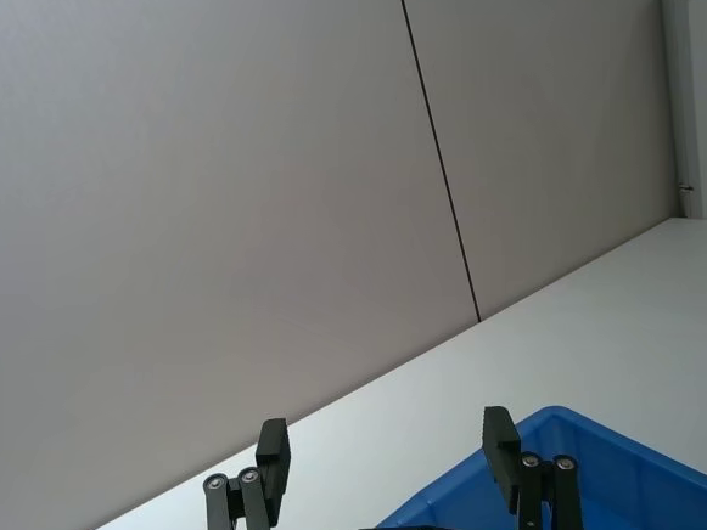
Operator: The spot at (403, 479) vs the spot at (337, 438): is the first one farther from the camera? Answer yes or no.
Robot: no
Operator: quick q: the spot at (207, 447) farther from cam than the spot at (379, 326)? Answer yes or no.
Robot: no
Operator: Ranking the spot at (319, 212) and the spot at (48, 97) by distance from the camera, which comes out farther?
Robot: the spot at (319, 212)
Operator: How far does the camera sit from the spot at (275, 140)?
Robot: 50.1 cm
